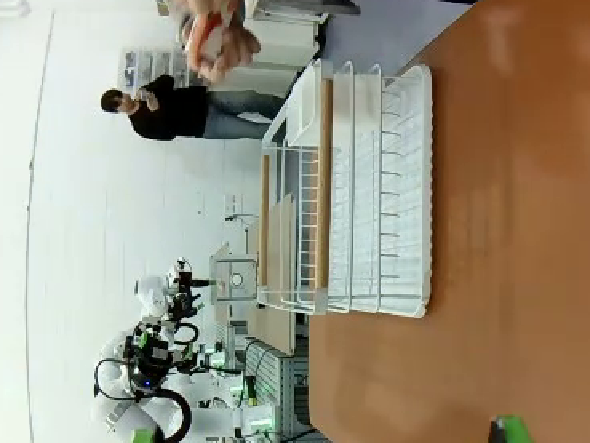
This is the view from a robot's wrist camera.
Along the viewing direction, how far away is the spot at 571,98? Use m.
0.434 m
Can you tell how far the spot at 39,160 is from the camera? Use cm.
473.3 cm
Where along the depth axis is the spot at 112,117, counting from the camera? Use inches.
198.5 in
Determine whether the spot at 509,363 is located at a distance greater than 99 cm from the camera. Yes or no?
no
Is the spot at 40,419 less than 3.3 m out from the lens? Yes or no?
no
